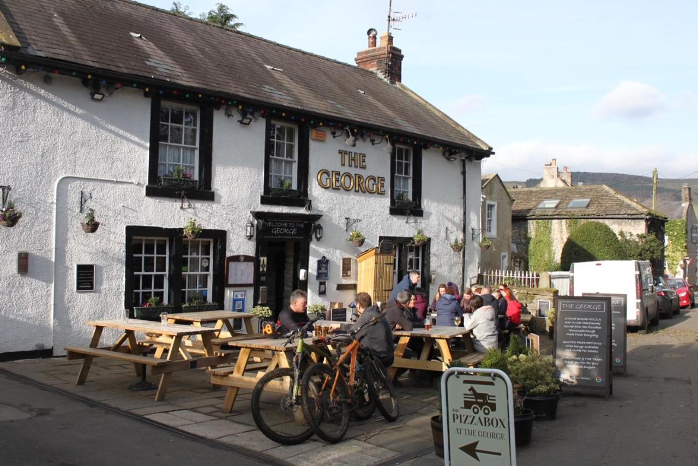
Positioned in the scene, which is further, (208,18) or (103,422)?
(208,18)

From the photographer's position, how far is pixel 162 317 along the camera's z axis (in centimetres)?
1102

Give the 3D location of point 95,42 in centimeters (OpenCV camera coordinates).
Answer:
(-482, -361, 1290)

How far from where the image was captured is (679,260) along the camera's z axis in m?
44.6

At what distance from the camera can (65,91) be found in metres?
11.8

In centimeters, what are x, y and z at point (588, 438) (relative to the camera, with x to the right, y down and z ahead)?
(277, 238, 788)

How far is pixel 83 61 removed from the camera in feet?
38.8

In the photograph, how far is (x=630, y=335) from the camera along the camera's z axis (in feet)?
62.8

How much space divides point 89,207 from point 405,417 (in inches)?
270

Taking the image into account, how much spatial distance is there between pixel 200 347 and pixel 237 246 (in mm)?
3746

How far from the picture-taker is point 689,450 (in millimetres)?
7379

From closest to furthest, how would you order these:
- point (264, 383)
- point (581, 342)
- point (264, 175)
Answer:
point (264, 383) < point (581, 342) < point (264, 175)

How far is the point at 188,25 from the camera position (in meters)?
17.0

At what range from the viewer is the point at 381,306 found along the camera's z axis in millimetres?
16891

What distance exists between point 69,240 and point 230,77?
205 inches

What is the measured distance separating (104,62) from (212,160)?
279cm

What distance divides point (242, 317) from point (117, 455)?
14.5ft

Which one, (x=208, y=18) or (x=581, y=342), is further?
(x=208, y=18)

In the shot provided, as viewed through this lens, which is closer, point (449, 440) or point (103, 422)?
point (449, 440)

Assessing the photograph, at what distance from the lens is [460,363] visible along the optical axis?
31.5 ft

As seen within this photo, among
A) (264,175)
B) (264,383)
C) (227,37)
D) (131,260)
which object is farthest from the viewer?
(227,37)

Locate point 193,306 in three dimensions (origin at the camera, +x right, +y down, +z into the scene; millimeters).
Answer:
(-3068, 1461, 13430)

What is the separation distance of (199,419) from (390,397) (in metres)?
2.35
